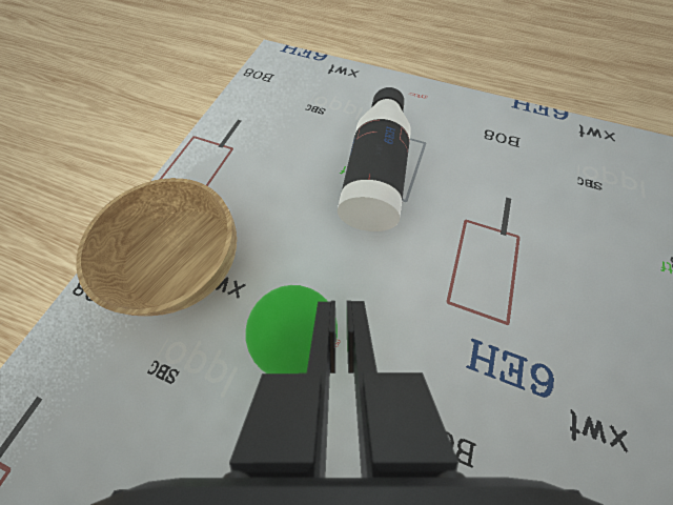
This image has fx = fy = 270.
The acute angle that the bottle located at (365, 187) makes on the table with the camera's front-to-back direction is 12 degrees.
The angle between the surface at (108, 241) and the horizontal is 74 degrees.
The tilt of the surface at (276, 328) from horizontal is 11 degrees.
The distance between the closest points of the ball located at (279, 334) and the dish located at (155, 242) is 0.034 meters.
